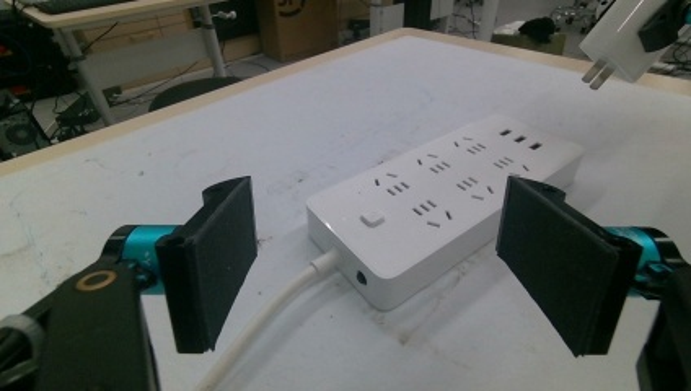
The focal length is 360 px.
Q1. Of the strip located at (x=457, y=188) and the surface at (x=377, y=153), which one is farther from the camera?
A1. The surface at (x=377, y=153).

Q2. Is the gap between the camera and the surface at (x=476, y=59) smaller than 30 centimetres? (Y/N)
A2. N.

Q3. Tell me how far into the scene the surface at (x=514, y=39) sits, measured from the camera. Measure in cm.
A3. 209.2 centimetres.

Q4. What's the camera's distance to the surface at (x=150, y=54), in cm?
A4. 157.1 centimetres.

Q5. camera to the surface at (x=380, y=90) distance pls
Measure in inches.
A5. 17.8 inches.

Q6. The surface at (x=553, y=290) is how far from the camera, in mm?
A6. 83 millimetres.

